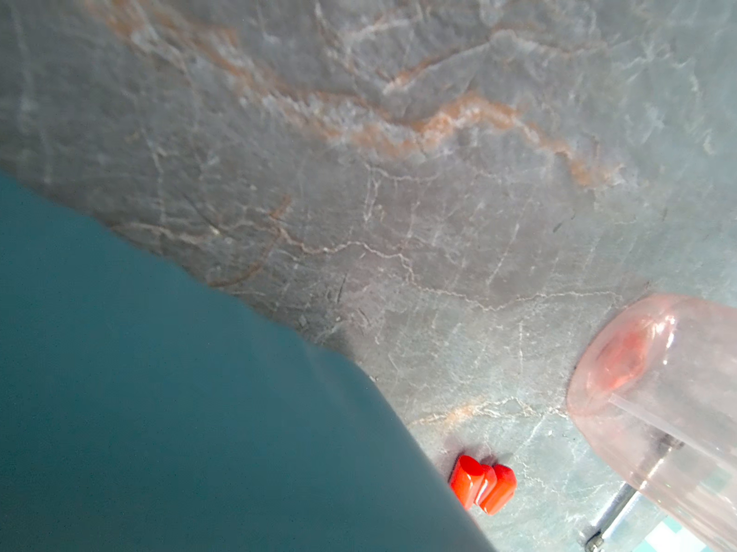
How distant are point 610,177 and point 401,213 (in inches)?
3.36

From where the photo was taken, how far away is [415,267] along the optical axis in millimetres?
99

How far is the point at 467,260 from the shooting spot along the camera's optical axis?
4.24 inches

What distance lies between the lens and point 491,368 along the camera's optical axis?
13.8 centimetres

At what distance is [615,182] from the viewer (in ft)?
0.41

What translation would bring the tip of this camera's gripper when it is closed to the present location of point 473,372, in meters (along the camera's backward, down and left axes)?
(-0.038, -0.011, -0.053)

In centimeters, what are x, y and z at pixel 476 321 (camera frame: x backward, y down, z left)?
(-12.2, 1.6, -4.0)

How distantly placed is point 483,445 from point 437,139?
141 mm

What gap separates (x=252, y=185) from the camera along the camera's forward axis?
6.9cm

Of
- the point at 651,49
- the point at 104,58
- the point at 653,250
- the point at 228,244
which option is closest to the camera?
the point at 104,58

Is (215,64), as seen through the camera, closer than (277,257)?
Yes

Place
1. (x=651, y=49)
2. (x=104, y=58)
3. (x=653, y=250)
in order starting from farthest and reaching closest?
1. (x=653, y=250)
2. (x=651, y=49)
3. (x=104, y=58)

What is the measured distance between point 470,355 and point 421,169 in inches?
2.96

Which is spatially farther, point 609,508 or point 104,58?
point 609,508

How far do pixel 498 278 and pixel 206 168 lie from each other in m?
0.10

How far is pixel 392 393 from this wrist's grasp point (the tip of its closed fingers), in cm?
3.1

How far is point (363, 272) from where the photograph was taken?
3.63 inches

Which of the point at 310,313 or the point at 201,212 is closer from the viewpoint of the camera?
the point at 201,212

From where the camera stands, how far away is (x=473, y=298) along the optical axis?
11.7 centimetres

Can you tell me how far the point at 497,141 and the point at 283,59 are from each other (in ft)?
0.21

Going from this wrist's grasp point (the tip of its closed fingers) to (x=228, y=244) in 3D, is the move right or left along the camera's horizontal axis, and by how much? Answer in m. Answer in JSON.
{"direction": "left", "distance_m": 0.024}

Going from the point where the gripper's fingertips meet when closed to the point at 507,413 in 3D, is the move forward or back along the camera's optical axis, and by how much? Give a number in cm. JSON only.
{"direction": "forward", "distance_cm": 6.2}

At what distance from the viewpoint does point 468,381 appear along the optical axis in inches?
5.33

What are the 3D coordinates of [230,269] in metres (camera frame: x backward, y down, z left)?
(-0.075, -0.002, 0.035)

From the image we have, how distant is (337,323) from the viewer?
0.313ft

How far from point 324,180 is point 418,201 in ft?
0.10

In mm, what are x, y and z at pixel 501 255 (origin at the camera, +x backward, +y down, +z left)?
(-114, -7, -46)
